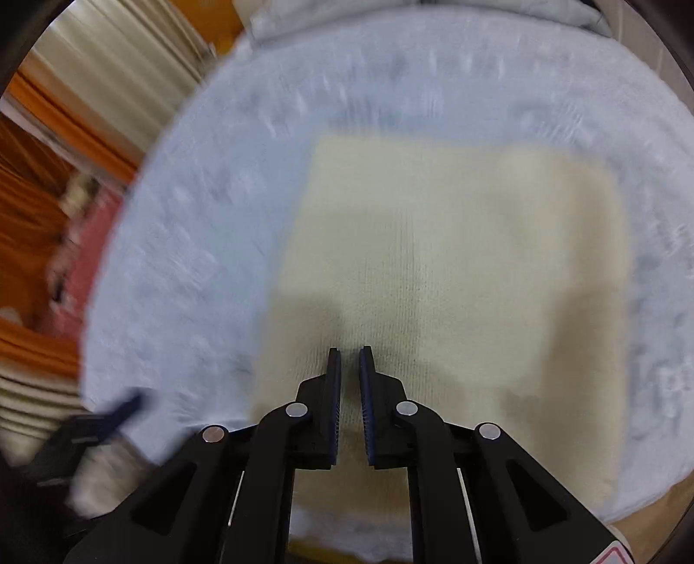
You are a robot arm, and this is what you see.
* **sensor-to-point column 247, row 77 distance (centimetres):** 51
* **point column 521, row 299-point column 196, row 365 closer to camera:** point column 521, row 299
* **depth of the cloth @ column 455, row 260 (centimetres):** 19
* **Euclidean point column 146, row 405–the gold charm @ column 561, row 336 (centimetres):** no gold charm in this image
